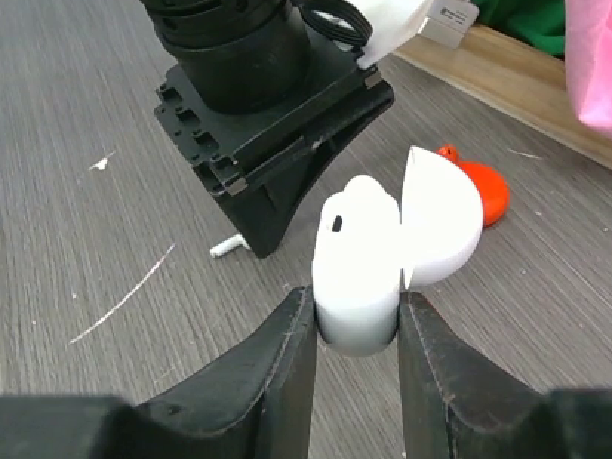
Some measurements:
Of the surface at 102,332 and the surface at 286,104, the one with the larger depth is the surface at 102,332.
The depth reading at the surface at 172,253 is 34 centimetres.
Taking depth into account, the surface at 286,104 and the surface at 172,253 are 13 centimetres apart.
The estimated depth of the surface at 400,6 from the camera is 27 centimetres.
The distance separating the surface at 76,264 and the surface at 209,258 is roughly 7 centimetres.
